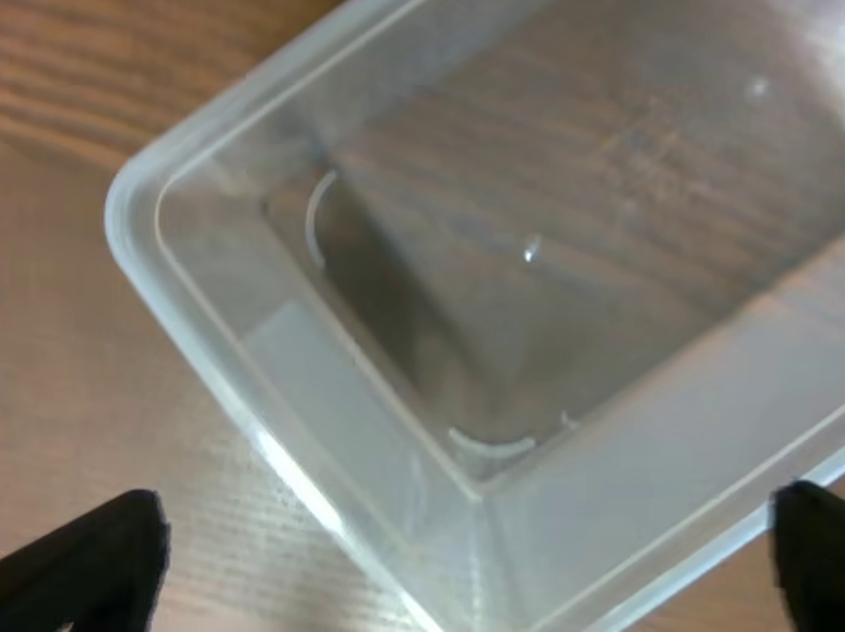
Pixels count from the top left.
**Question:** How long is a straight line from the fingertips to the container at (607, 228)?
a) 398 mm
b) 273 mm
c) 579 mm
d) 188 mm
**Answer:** d) 188 mm

